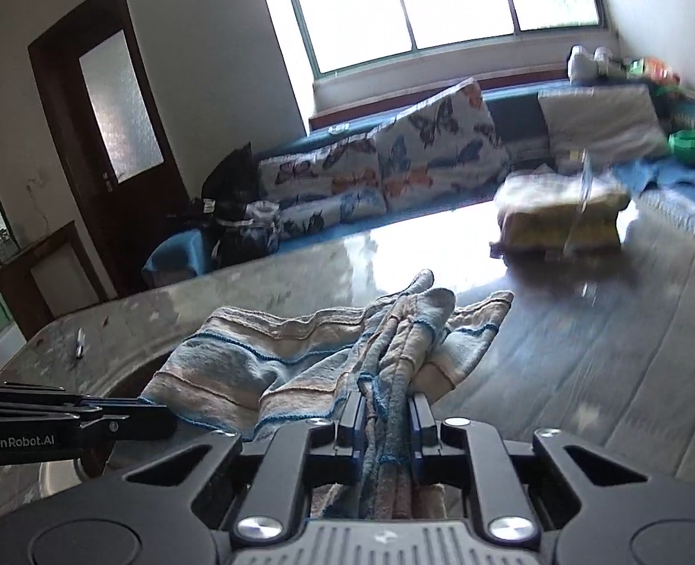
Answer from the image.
camera to the spot at (634, 100) distance pls
Roughly is fine. Tell me briefly.
Answer: Around 1.61 m.
What distance separates the spot at (190, 390) from the spot at (89, 215)? Roughly is fine. Answer in a sentence.
Answer: I get 2.91 m.
Roughly how much farther back than the spot at (660, 413) is the spot at (89, 215)? Roughly is fine. Tell me briefly.
Answer: 2.33 m farther.
If I drew a straight line from the spot at (144, 497) to the spot at (660, 413), how long would it be? Roughly is fine. Tell me briefly.
Answer: Somewhere around 0.28 m.
What's the length of the vector from the spot at (55, 378) to the spot at (634, 100)? Roughly is fine. Answer in a sentence.
Answer: I'd say 2.36 m.
checking depth order, the spot at (55, 378) or the spot at (676, 396) nearer the camera? Answer in a sentence.
Answer: The spot at (676, 396) is the nearer one.
